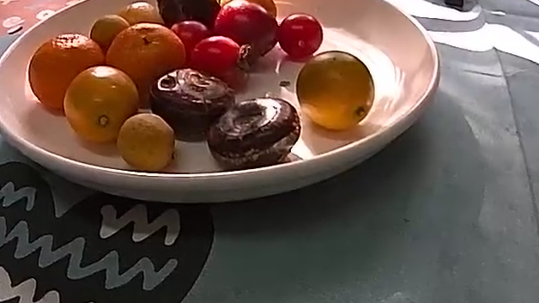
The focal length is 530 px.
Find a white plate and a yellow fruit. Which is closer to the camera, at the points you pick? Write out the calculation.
White plate: at (362, 24), depth ≈ 33.9 cm
Yellow fruit: at (334, 86), depth ≈ 24.4 cm
Comparison: 24.4 < 33.9
Answer: yellow fruit
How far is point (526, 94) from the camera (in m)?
0.27
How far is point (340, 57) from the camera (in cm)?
24.9
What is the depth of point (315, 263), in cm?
20.3
